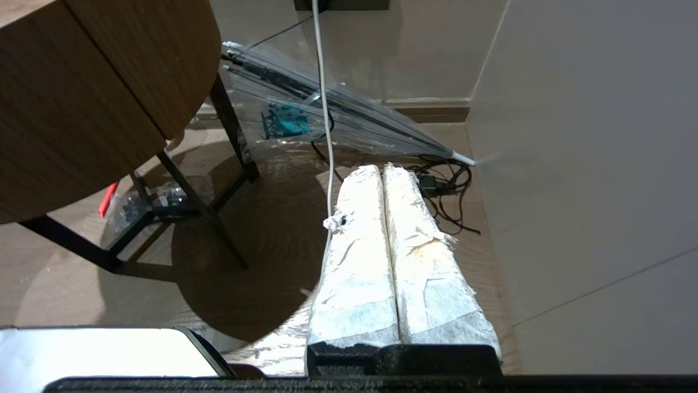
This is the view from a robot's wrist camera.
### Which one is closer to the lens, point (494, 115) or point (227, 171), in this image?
Point (494, 115).

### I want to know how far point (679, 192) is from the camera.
11.9 inches.

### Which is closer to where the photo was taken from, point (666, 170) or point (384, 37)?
Point (666, 170).

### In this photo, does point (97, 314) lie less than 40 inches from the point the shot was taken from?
Yep.

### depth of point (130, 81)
11.5 inches.

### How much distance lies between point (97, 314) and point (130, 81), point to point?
23.9 inches.

